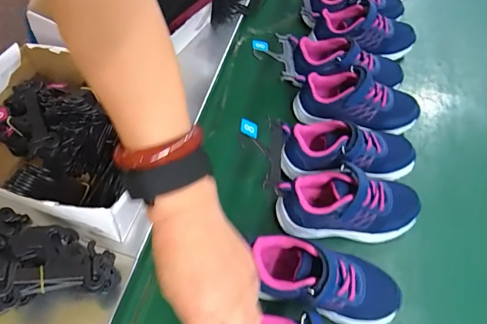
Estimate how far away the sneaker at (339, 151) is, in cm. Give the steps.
Edges: (281, 149), (416, 151)
Physical size parallel to the image plane ~ 17.5 cm
Apparent size = sqrt((416 - 281)**2 + (151 - 149)**2) = 135 px
Focal length ~ 390 px
Depth = focal length * physical size / apparent size = 390 * 17.5 / 135 = 50.6 cm
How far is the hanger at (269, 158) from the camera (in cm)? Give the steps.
Edges: (267, 118), (263, 190)
Physical size parallel to the image plane ~ 8.4 cm
Apparent size = sqrt((267 - 263)**2 + (190 - 118)**2) = 72 px
Depth = focal length * physical size / apparent size = 390 * 8.4 / 72 = 45.5 cm
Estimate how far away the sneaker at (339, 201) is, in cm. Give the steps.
Edges: (277, 199), (420, 210)
Physical size parallel to the image plane ~ 17.4 cm
Apparent size = sqrt((420 - 277)**2 + (210 - 199)**2) = 143 px
Depth = focal length * physical size / apparent size = 390 * 17.4 / 143 = 47.5 cm
